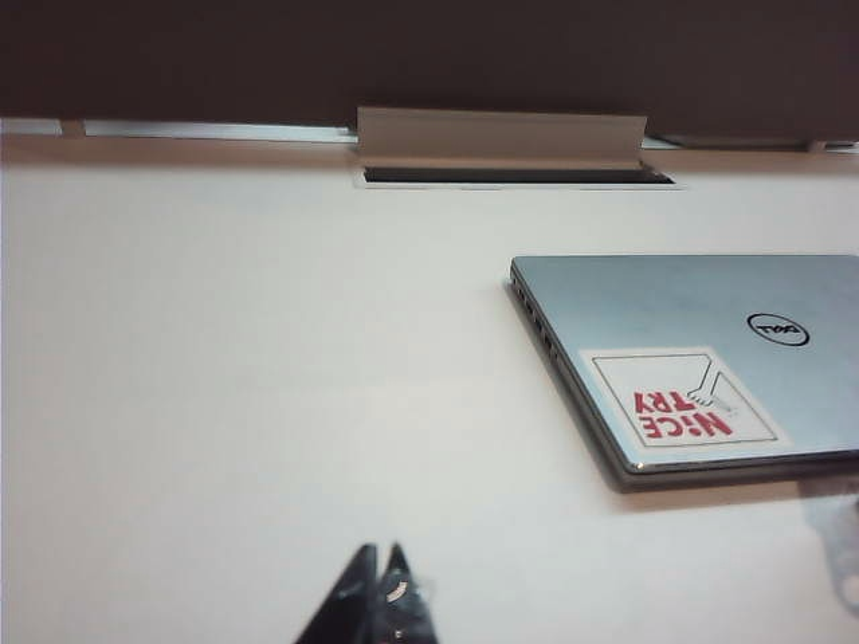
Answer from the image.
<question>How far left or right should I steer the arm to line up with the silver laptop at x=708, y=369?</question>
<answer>Right by 17.1 cm.</answer>
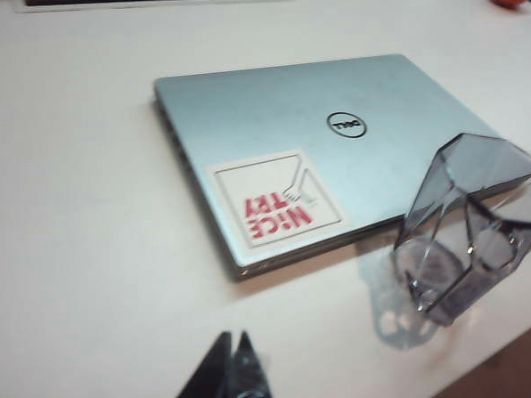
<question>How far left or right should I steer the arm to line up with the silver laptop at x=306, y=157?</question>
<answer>Right by 3.6 cm.</answer>
